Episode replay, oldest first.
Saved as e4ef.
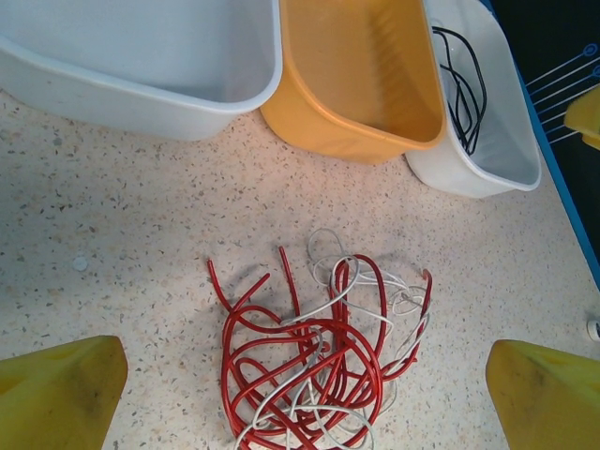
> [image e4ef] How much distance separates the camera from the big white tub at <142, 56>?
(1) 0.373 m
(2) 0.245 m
2
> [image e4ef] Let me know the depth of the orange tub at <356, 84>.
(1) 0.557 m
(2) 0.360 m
2
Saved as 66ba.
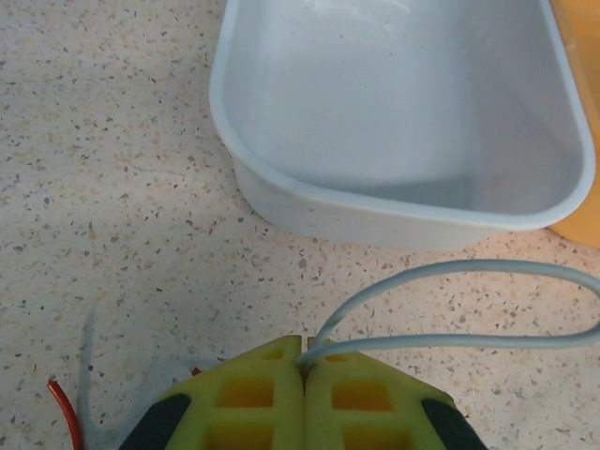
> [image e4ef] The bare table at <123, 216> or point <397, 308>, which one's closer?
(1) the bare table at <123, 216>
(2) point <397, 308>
1
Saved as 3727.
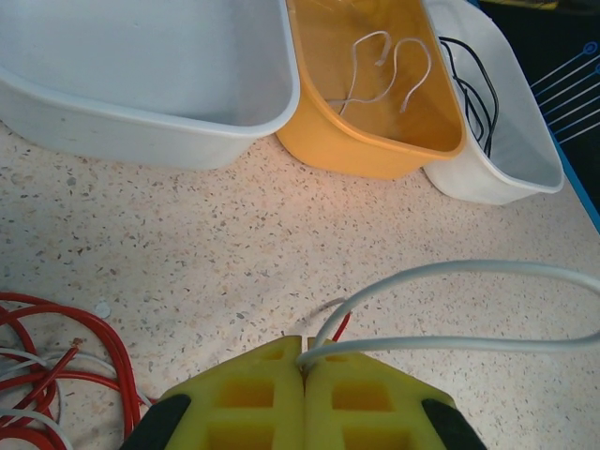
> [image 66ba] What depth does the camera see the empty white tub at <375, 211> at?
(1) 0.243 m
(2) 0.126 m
2
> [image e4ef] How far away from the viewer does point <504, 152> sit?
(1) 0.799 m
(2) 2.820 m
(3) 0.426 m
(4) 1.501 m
3
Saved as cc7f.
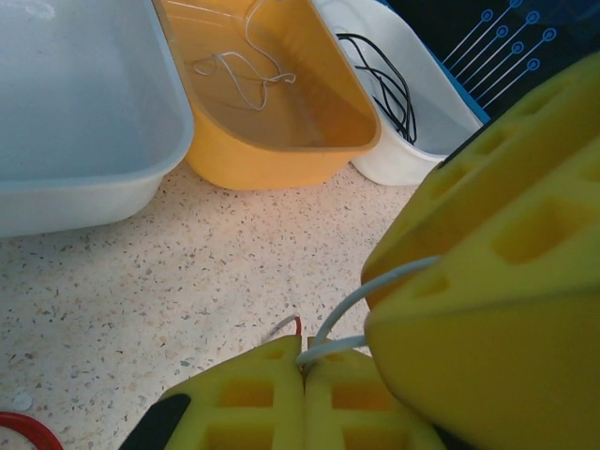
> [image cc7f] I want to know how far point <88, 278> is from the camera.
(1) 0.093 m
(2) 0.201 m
2
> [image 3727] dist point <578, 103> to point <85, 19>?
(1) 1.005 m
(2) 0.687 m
2
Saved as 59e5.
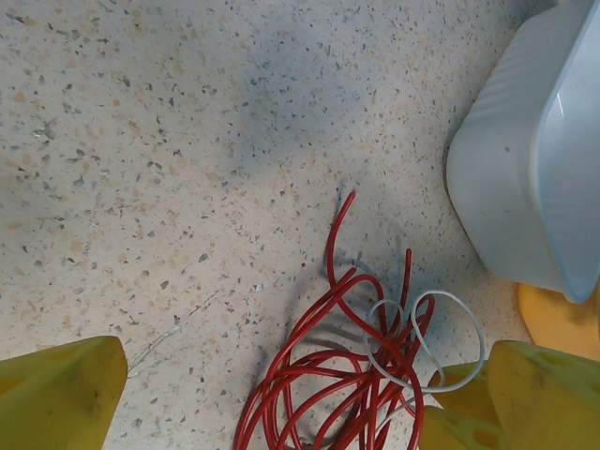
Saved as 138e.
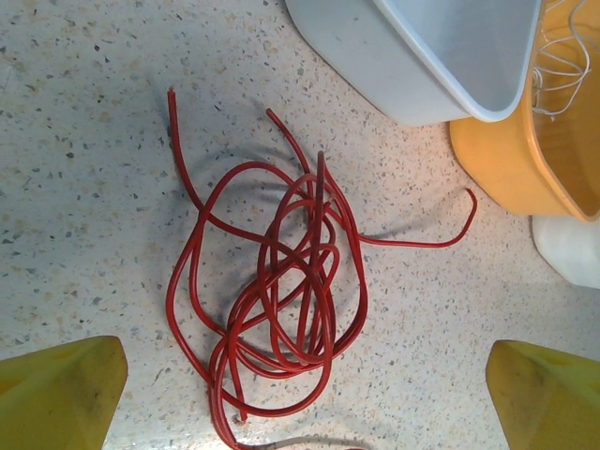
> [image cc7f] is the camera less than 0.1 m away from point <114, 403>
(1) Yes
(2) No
2
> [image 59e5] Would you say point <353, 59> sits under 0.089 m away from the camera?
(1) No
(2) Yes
1
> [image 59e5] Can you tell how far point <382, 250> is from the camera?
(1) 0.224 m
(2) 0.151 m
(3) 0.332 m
1
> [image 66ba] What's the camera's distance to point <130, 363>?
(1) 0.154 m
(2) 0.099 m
1
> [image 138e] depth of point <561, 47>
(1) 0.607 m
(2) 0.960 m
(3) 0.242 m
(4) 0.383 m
4
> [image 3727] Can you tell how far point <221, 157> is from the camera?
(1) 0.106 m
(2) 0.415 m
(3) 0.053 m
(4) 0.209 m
4
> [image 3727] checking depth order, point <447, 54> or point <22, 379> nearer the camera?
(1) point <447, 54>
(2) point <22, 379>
2
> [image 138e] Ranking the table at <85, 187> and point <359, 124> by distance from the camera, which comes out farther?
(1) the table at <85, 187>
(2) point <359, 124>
2
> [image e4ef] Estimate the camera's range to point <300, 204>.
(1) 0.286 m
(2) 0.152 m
1
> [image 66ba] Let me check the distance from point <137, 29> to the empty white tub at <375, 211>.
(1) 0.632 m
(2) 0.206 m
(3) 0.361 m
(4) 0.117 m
2
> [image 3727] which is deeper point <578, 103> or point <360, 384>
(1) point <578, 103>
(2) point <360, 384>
1
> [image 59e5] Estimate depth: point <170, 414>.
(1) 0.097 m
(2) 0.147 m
2
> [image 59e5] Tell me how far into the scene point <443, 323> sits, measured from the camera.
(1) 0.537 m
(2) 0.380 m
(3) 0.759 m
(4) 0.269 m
4
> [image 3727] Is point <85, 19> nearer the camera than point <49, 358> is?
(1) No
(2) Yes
1
